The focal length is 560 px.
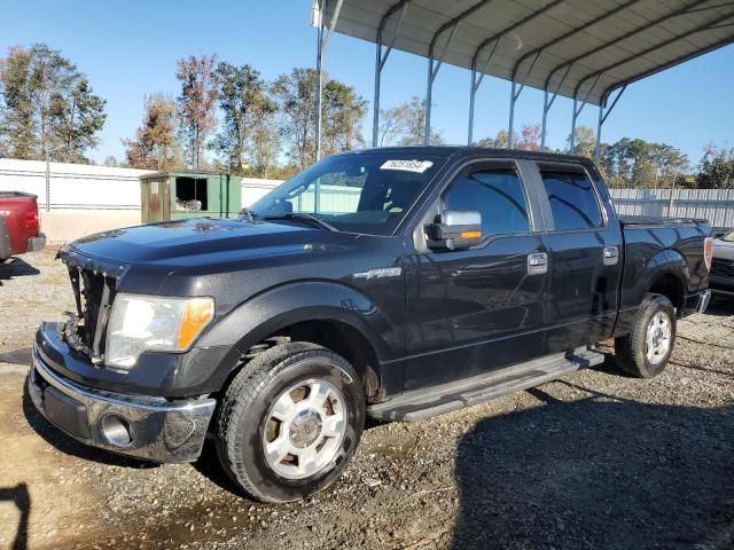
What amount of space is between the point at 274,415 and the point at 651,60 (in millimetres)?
23087

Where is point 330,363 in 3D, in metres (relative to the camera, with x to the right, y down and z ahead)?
(-0.19, 0.47, 2.95)

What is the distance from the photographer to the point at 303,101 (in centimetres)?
3575

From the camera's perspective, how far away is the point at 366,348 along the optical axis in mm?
3172

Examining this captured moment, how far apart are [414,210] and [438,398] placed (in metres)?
1.17

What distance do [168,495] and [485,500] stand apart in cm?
171

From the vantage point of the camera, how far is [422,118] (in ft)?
135

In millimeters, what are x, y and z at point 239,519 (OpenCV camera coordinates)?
(-638, 1222, 2785)

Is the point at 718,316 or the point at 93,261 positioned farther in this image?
the point at 718,316

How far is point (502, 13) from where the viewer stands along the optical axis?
1683cm

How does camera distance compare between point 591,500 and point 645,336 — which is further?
point 645,336

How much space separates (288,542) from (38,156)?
36748 mm

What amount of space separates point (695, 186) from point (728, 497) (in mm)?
46400

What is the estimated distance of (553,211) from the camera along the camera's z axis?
14.1ft

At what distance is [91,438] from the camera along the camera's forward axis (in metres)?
2.67

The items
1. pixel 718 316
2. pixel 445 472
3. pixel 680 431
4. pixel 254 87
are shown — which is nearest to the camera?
pixel 445 472

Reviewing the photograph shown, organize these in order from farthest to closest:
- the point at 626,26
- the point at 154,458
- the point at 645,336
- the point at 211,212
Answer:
the point at 626,26 → the point at 211,212 → the point at 645,336 → the point at 154,458

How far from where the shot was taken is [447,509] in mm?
2898

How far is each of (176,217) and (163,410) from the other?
12296 millimetres

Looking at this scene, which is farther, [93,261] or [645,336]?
[645,336]

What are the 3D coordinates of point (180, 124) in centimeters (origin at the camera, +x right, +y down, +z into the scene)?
(-1226, -992, 3672)

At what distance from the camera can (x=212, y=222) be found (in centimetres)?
366

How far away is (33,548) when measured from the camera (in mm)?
2500
